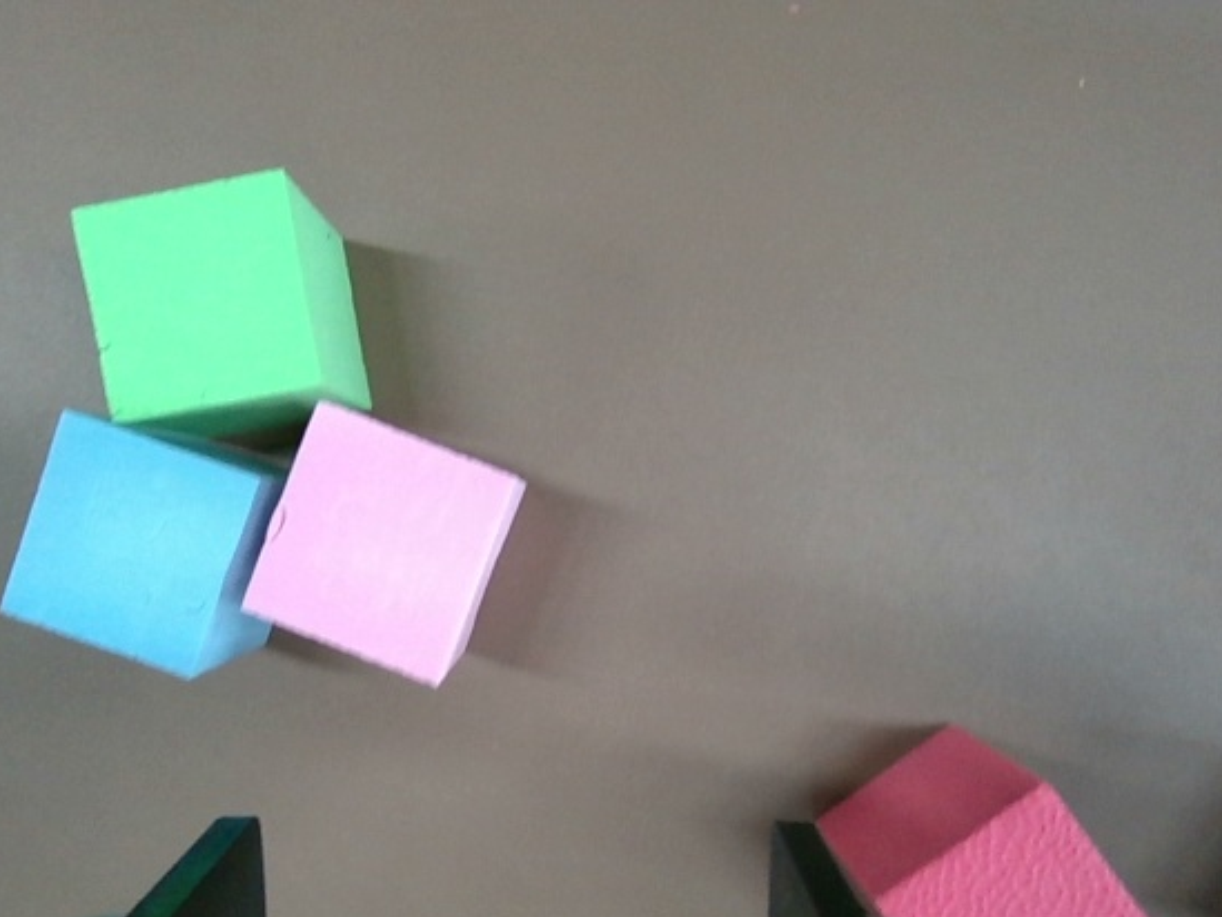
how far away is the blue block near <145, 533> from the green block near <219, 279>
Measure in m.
0.073 m
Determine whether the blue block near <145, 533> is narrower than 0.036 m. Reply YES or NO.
NO
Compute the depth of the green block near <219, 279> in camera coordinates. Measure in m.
0.234 m
